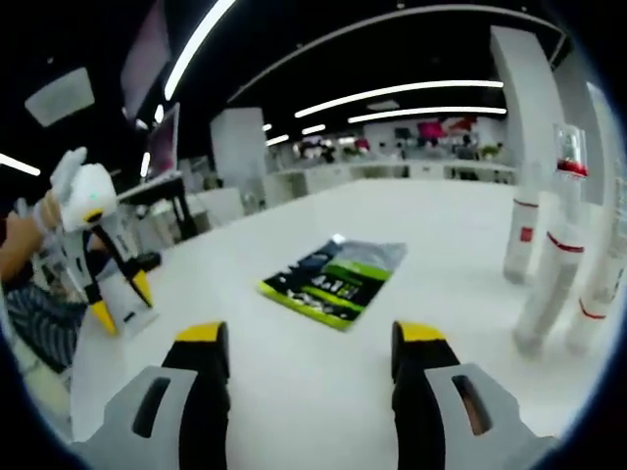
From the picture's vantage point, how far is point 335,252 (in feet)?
0.918

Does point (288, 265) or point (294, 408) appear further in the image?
point (288, 265)

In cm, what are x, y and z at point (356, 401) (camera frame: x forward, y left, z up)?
(8.9, -2.6, -9.8)

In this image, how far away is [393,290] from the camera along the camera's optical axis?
0.184 metres

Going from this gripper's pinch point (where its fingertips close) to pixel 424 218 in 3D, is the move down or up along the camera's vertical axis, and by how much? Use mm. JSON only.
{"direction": "up", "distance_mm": 83}

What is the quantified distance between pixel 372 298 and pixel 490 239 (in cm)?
22.4

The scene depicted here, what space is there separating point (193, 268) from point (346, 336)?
27.1 cm

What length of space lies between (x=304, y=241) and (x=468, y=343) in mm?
279

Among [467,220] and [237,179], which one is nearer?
[467,220]

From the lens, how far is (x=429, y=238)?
0.271 m

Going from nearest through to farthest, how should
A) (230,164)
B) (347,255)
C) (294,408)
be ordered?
1. (294,408)
2. (347,255)
3. (230,164)

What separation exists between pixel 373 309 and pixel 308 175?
278.9 centimetres

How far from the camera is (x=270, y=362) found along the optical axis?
127 millimetres

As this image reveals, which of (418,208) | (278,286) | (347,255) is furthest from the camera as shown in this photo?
(418,208)

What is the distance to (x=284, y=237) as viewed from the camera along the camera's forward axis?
0.372m

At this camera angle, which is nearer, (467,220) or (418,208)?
(467,220)

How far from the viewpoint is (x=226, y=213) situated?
6.050 ft

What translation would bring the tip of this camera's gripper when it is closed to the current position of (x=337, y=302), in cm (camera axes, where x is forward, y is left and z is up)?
(5.3, -1.2, -0.7)

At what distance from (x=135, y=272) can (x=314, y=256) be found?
0.242 meters

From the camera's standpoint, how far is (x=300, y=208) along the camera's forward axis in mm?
589

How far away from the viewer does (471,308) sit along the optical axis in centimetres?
13.0

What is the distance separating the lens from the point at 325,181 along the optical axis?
2.685 metres

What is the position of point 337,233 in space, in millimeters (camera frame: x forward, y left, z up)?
(352, -44, 0)

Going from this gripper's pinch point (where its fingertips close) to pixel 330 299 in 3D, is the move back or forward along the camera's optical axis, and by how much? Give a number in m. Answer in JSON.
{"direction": "forward", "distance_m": 0.059}

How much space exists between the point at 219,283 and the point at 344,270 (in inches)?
6.26

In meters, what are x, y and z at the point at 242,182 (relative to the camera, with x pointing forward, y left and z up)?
(3.695, 1.306, 0.966)

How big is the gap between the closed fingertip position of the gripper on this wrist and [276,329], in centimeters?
5.9
